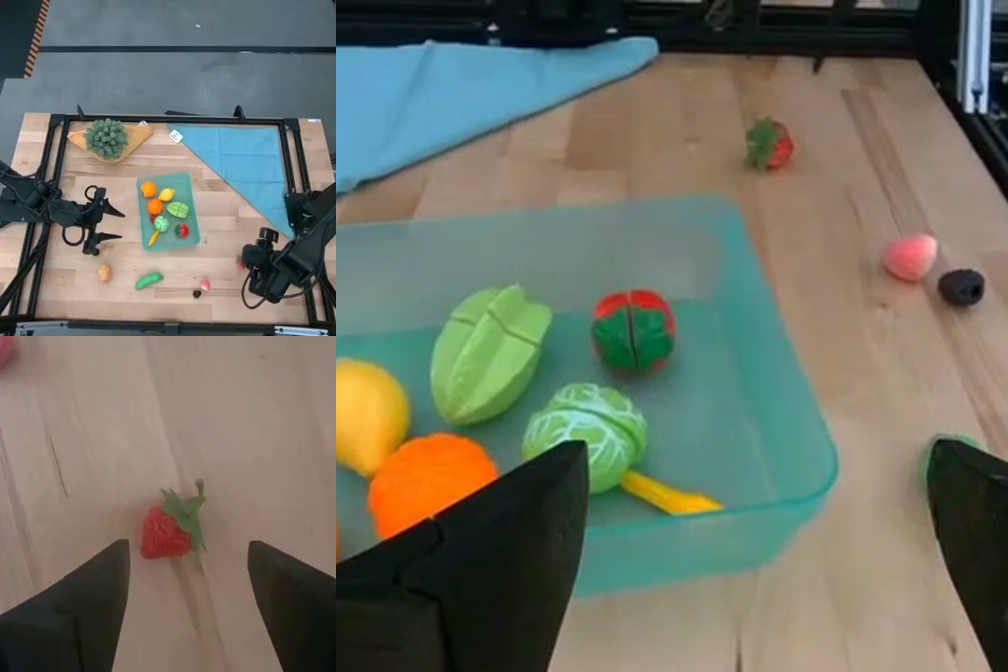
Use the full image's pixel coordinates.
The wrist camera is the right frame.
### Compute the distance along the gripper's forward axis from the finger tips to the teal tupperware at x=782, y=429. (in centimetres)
about 15.9 cm

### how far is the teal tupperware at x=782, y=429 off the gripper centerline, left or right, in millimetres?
right: 31 mm

